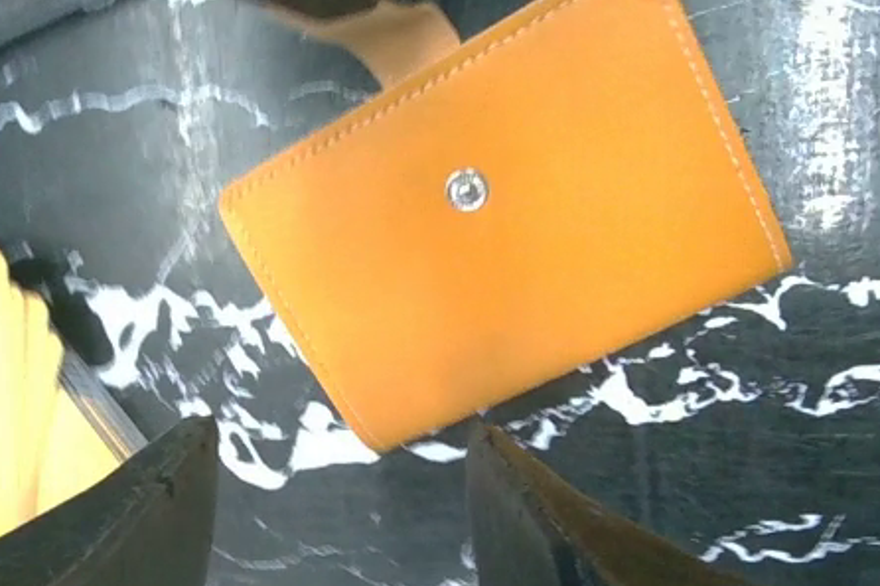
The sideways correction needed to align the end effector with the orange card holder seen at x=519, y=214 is 38 mm to the right.
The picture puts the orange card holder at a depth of 181 mm.
